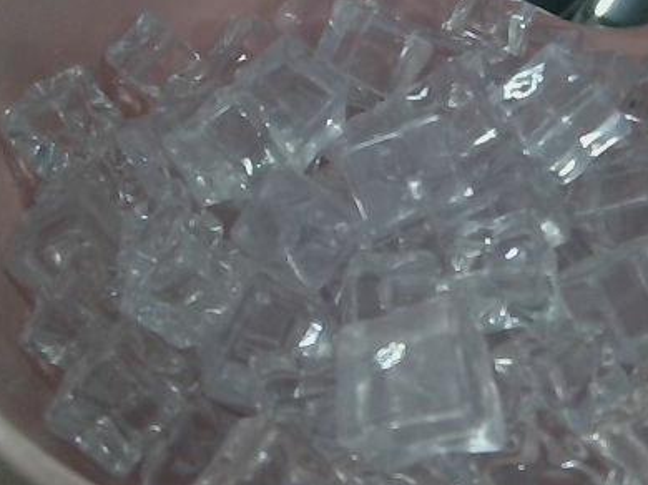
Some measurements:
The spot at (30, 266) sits 167 millimeters from the camera.
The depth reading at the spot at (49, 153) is 187 millimeters.
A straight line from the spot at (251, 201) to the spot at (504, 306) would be 63 millimeters long.
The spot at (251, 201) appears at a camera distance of 181 millimeters.
